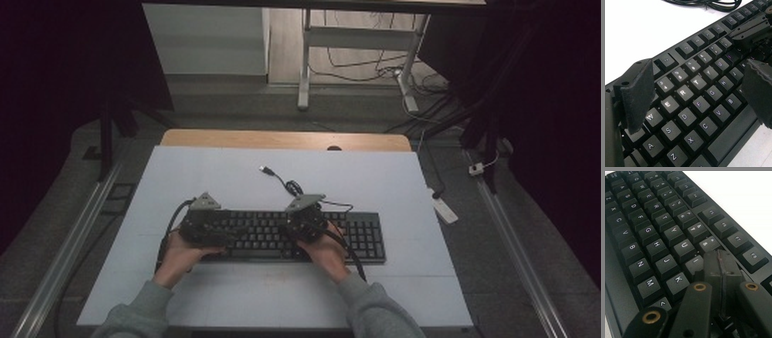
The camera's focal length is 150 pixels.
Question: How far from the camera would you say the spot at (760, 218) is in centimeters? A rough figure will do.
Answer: 16 cm

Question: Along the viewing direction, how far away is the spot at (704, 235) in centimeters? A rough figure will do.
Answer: 13 cm

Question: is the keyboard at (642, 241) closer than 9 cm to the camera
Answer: no

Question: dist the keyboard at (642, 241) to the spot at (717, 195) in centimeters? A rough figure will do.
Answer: 11 cm

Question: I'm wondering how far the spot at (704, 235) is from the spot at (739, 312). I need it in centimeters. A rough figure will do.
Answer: 8 cm

